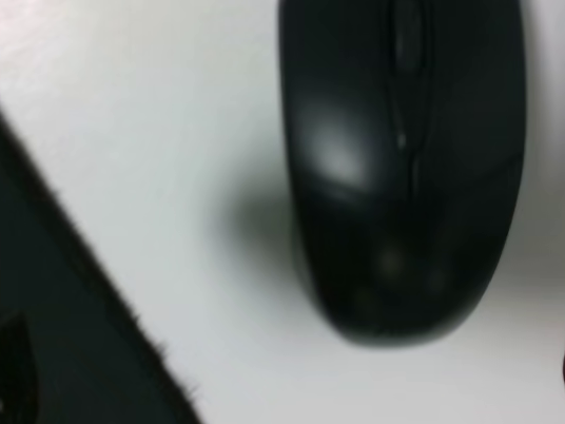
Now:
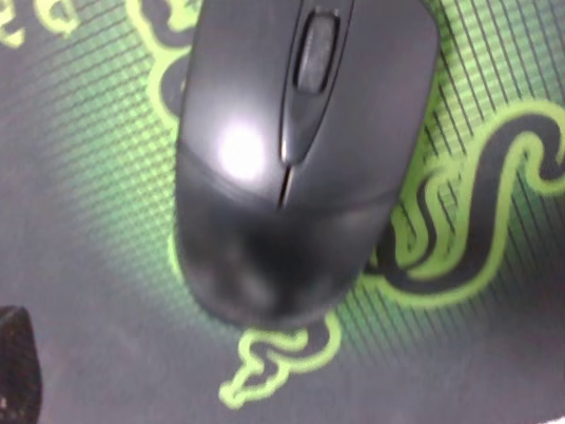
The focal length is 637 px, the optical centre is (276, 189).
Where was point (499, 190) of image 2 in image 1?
out of view
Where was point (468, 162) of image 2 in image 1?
out of view
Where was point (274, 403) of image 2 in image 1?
out of view
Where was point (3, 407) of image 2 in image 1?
on the gripper
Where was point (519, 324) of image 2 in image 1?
on the gripper
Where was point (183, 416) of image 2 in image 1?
out of view
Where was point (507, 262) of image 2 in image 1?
out of view
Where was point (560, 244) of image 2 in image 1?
out of view
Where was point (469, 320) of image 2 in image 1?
out of view
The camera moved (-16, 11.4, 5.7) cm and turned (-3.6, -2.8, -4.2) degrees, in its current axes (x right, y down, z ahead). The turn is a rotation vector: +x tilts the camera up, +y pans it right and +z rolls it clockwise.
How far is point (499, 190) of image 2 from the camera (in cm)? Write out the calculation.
In image 1: out of view, so can't triangulate
Depth by eye ≈ 18.4 cm
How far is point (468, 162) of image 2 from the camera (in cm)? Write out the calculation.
In image 1: out of view, so can't triangulate
Depth by eye ≈ 18.2 cm
